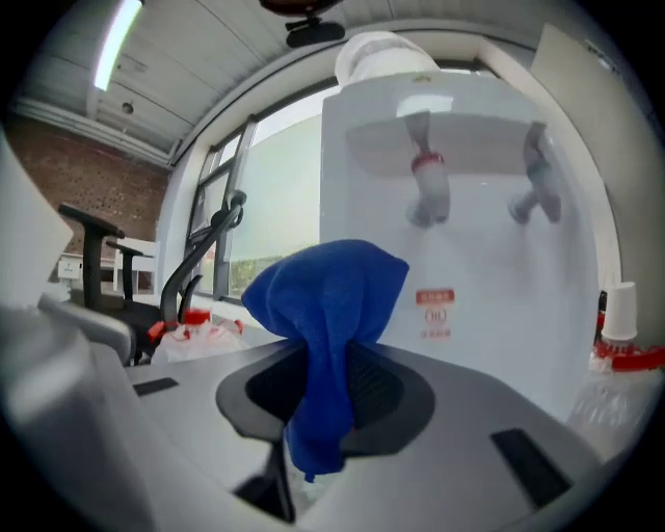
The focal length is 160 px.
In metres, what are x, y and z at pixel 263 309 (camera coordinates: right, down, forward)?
(-0.052, 0.036, 0.112)

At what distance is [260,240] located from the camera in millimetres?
1178

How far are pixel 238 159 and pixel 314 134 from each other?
0.879 m

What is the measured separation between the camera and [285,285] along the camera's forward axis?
10.4 centimetres

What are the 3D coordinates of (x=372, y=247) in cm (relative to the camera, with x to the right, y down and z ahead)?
(2.9, -1.0, 10.8)

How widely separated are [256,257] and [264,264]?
113 mm

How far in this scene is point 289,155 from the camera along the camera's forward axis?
1152 mm

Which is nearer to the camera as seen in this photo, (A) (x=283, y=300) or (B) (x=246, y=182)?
(A) (x=283, y=300)

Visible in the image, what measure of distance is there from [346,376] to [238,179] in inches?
72.54

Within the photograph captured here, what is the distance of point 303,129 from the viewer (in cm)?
112.6

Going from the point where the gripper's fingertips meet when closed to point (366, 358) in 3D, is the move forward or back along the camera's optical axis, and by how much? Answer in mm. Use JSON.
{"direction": "back", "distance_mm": 30}

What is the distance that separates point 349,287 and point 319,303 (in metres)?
0.022

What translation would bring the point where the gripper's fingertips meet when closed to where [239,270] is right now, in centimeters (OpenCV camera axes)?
(-80.6, 1.9, 117.0)

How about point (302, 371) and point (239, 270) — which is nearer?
point (302, 371)

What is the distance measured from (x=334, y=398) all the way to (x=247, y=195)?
63.59 inches

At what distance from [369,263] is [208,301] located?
1.599m

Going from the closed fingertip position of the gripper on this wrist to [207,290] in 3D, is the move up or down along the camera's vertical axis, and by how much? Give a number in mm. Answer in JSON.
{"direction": "down", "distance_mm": 278}

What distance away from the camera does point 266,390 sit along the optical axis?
0.201 feet

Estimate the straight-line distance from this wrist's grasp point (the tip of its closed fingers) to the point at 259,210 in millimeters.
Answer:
1352

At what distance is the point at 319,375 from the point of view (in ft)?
0.305

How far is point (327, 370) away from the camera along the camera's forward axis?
93 mm

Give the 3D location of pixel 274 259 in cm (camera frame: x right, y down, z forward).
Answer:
(-41.2, -2.4, 110.7)

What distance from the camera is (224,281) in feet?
4.104

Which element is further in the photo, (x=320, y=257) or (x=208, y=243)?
(x=208, y=243)

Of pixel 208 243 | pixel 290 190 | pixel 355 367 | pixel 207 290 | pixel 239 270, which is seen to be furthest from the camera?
pixel 207 290

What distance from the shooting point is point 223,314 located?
2.817 feet

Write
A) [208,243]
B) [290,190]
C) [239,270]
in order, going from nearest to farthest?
[208,243], [290,190], [239,270]
